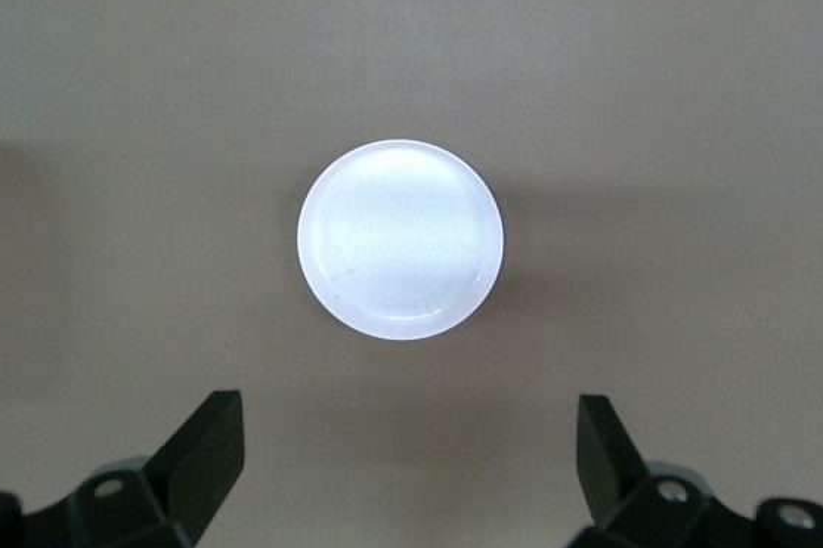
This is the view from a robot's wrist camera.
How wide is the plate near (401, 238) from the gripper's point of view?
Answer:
I'd estimate 0.183 m.
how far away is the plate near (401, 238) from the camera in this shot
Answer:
That's 0.530 m.
